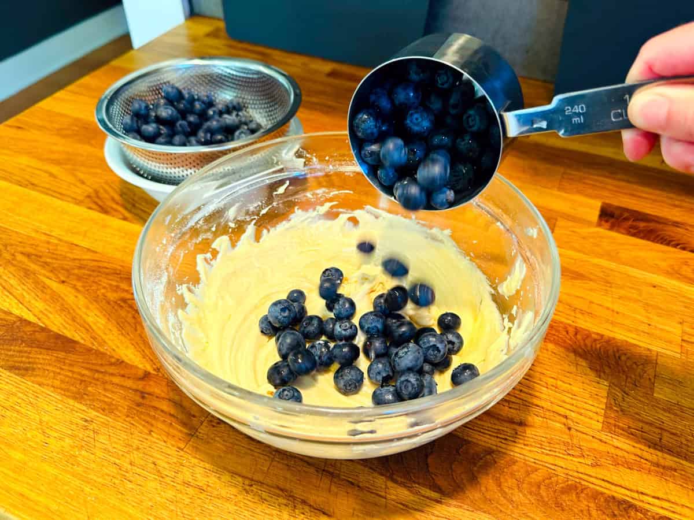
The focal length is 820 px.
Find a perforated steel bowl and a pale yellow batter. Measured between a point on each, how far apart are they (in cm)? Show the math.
Perforated steel bowl: at (201, 79), depth ≈ 67.8 cm
Pale yellow batter: at (365, 278), depth ≈ 52.6 cm
Difference in the image plane ≈ 21.0 cm
Depth difference = 67.8 − 52.6 = 15.2 cm
Distance = √(difference in the image plane² + depth difference²) = √(21.0² + 15.2²) = 25.9 cm
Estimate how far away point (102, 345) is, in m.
0.484
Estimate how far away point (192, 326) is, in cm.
48.4
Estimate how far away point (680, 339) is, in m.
0.487
